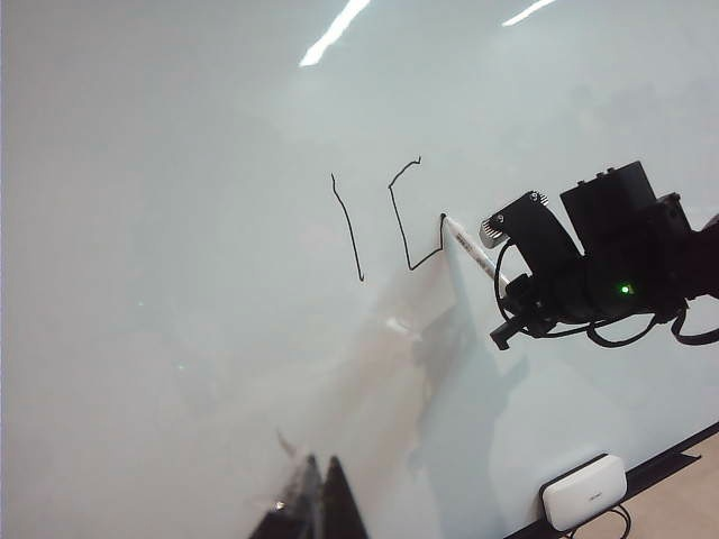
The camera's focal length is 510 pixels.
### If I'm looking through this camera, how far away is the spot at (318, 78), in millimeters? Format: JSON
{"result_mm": 527}

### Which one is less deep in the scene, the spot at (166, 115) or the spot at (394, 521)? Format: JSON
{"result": "spot at (166, 115)"}

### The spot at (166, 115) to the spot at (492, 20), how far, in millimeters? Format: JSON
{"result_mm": 376}

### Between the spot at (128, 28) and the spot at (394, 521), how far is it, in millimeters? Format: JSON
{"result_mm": 596}

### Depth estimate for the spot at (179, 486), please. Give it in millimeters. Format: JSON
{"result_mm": 521}

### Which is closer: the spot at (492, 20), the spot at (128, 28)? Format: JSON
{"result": "spot at (128, 28)"}

